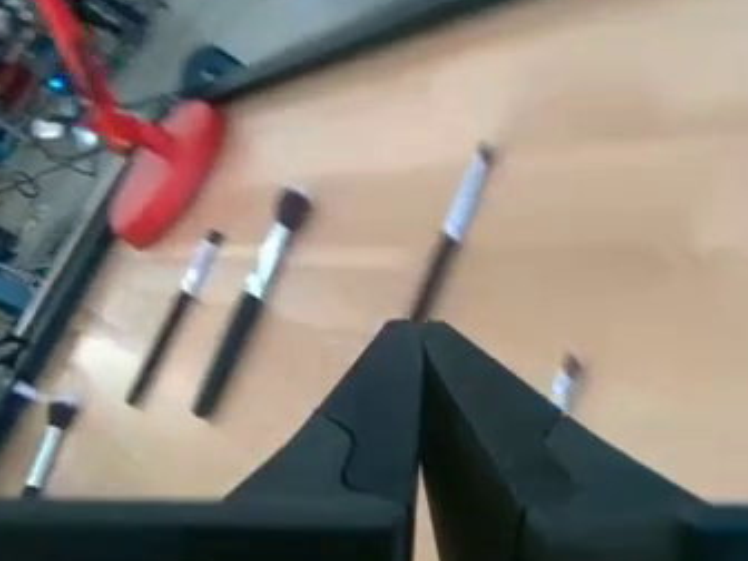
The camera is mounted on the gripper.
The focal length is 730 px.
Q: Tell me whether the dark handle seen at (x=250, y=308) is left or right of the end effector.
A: left
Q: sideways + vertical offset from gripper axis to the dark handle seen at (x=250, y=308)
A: left: 7.4 cm and down: 13.4 cm
